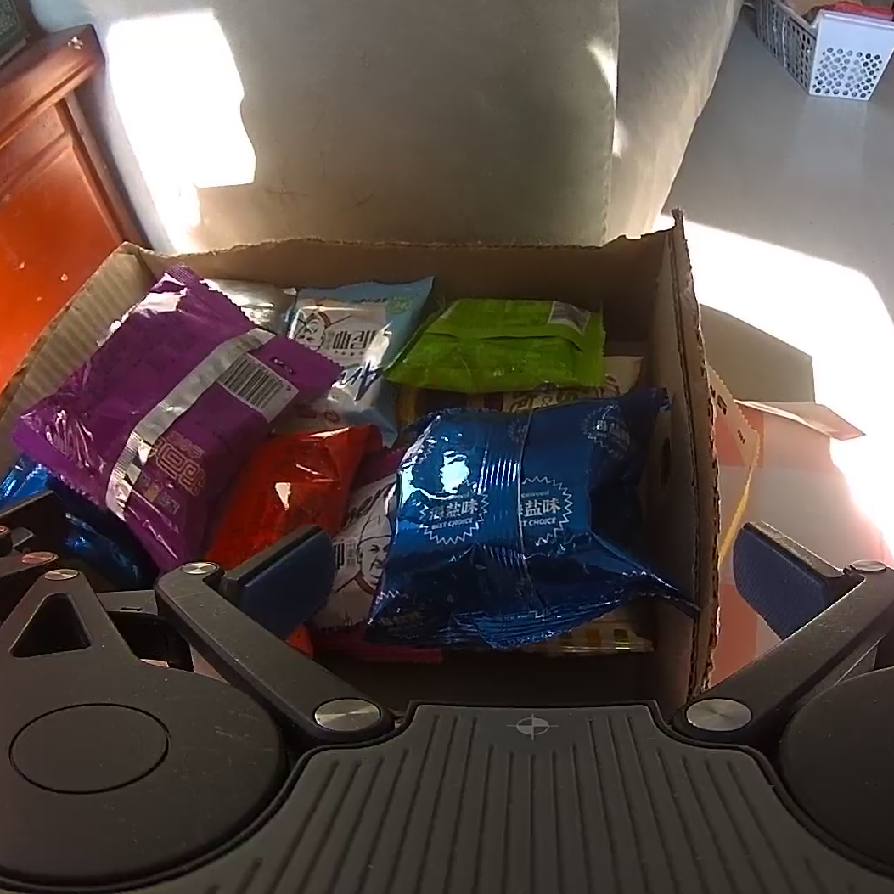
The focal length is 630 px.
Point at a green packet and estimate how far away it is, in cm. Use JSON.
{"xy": [480, 344], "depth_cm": 24.4}
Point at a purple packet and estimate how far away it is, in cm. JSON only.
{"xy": [168, 408], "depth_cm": 19.9}
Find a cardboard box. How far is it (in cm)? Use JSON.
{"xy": [640, 283], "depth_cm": 27.2}
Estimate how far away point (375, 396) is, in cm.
24.6
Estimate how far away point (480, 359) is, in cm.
23.7
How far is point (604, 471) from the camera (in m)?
0.17
